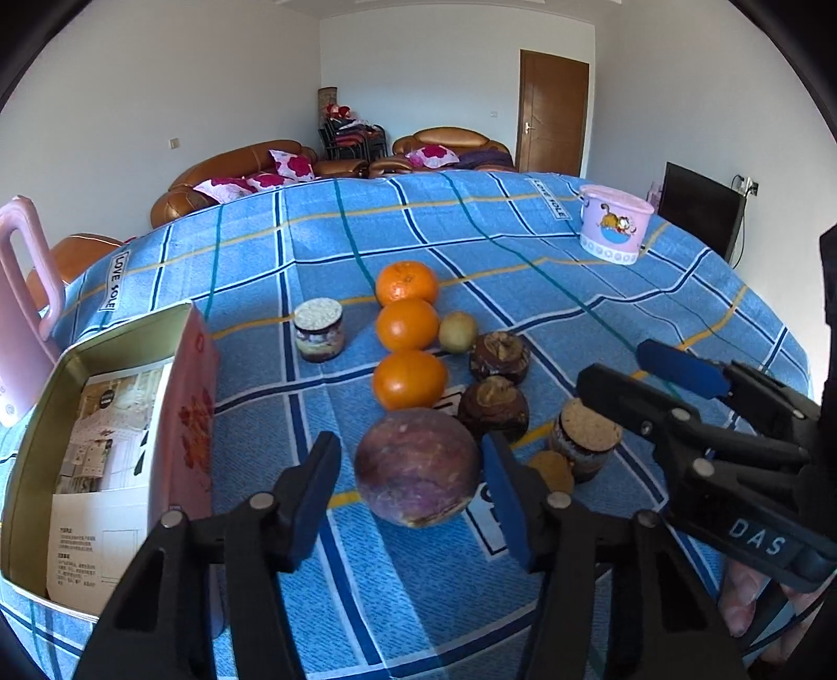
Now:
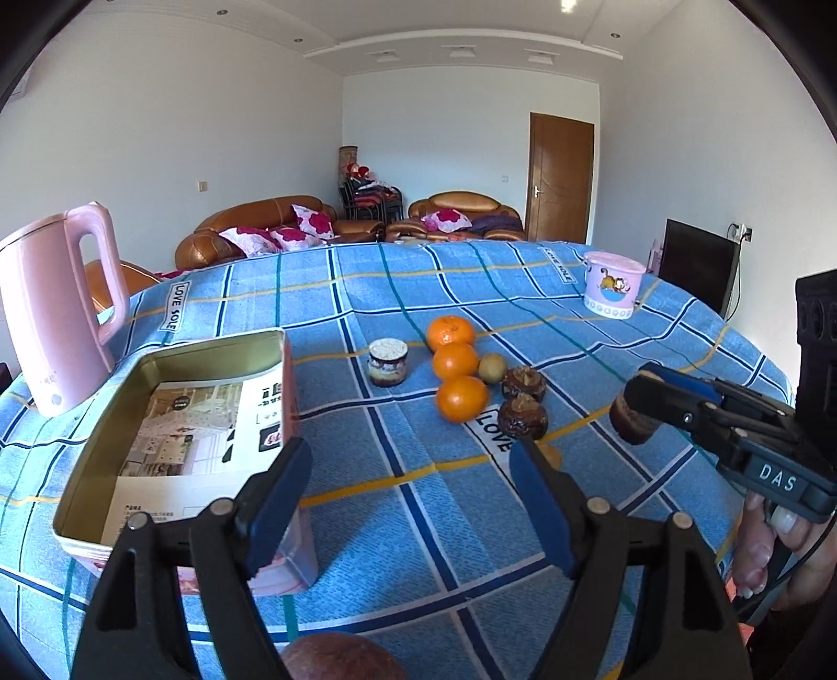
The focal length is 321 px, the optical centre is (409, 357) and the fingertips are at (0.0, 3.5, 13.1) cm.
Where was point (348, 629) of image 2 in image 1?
out of view
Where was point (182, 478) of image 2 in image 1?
[100, 495]
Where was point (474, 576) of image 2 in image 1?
[403, 651]
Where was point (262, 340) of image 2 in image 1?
[175, 316]
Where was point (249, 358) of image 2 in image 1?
[169, 336]
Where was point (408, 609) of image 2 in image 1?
[321, 678]
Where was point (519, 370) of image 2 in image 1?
[493, 337]
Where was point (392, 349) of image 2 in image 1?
[321, 314]
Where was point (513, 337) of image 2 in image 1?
[491, 286]
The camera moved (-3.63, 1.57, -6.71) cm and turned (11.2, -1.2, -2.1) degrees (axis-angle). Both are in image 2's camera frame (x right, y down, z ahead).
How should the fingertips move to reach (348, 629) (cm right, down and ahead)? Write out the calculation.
In image 1: out of view, so can't triangulate
Estimated depth ~ 10.2 cm
Right of the camera ~ -2.7 cm
Down from the camera ~ 12.0 cm
Offset = (right, down, depth) - fingertips = (-2.7, 12.0, 10.2) - (0.0, 3.5, 13.1) = (-2.7, 8.5, -2.9) cm
Is that point where the fingertips would close? no
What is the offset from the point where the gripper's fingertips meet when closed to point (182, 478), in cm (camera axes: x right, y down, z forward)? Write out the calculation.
In image 1: (100, 495)
Lens distortion: too large to triangulate
Estimated depth ~ 16.4 cm
Right of the camera ~ -15.2 cm
Down from the camera ~ 8.1 cm
Offset = (right, down, depth) - fingertips = (-15.2, 8.1, 16.4) - (0.0, 3.5, 13.1) = (-15.2, 4.6, 3.3) cm
Is that point where the fingertips would close? no
